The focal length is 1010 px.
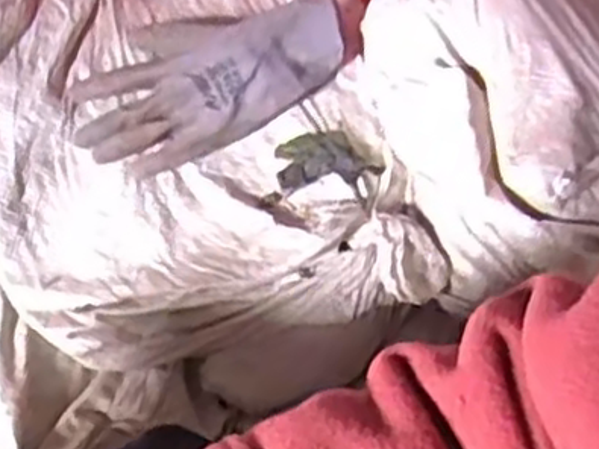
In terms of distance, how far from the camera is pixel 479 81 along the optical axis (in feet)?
2.579

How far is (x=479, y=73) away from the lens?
31.02 inches

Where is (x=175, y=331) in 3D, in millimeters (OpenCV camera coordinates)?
(-100, 86, 806)

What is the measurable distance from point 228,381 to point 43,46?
0.335m

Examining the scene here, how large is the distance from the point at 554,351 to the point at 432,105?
51.8cm

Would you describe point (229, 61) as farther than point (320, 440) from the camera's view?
Yes

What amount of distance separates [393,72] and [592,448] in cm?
57.6

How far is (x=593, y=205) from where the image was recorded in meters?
0.734

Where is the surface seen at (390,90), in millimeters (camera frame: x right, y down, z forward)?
(73, -110, 850)

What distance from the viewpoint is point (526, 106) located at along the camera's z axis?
2.517 ft

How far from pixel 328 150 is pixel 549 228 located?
0.204 meters

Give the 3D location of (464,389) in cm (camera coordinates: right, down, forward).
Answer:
(5.3, 5.4, 33.7)

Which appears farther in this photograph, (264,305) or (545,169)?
(264,305)

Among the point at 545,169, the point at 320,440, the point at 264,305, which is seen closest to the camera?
the point at 320,440

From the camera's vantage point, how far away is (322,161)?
84.3 cm

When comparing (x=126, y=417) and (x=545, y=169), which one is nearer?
(x=545, y=169)

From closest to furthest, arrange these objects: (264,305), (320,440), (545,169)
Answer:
(320,440), (545,169), (264,305)

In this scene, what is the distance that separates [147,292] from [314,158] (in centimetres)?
17.7

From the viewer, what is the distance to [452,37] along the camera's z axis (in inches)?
31.35

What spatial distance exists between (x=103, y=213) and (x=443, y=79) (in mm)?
292

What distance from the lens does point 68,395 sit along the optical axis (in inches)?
33.55

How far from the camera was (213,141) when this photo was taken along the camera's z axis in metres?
0.849

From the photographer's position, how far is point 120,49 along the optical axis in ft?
2.849
